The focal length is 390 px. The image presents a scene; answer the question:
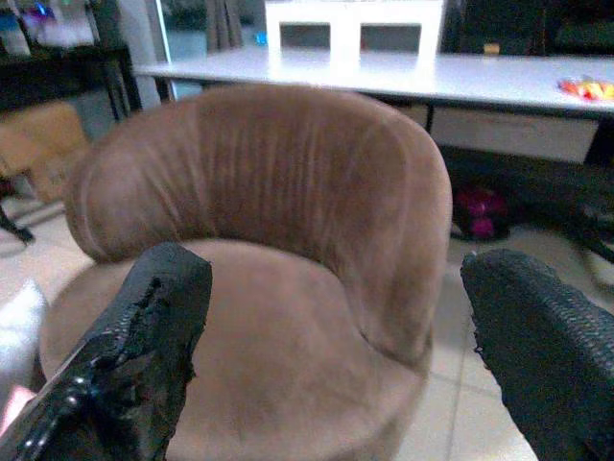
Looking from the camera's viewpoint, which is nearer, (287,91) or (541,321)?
(541,321)

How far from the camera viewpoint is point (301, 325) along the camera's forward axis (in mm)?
734

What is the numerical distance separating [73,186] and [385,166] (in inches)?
27.51

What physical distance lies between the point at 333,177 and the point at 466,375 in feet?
2.417

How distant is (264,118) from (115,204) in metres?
0.400

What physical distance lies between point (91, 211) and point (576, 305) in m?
0.970

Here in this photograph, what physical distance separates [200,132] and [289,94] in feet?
0.781

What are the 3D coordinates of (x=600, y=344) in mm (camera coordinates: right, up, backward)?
(48, -19, -64)

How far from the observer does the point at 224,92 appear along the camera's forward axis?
978 millimetres

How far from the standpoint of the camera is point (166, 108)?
96.7 cm

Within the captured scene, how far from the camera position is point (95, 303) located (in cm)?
78.7

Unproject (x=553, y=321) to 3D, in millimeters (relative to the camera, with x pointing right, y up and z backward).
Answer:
(46, -18, -72)

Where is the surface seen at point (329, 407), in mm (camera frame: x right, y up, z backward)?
(36, -284, -607)

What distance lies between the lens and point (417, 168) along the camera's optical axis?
69.3cm

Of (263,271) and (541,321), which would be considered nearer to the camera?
(541,321)

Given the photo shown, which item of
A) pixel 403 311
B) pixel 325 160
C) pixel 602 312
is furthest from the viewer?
pixel 325 160

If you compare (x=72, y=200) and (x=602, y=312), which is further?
(x=72, y=200)

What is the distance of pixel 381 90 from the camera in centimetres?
93.2

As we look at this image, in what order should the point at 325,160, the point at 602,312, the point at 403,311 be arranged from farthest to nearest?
1. the point at 325,160
2. the point at 403,311
3. the point at 602,312

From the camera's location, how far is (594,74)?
1.041 metres

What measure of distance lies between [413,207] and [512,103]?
0.409 meters

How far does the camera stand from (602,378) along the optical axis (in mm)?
61

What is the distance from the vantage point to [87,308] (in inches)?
30.56
